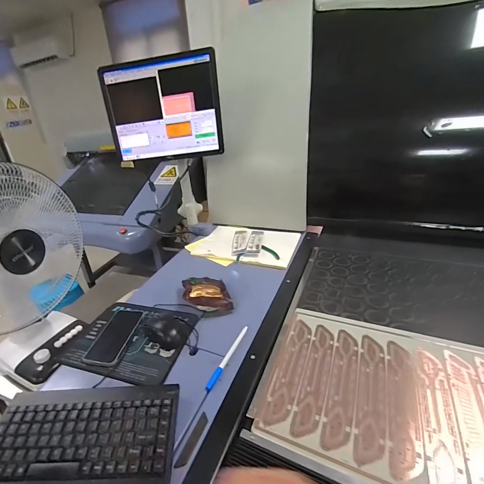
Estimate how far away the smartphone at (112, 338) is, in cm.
65.7
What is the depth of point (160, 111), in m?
0.926
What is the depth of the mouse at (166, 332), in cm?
64.2
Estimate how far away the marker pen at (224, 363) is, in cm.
57.2
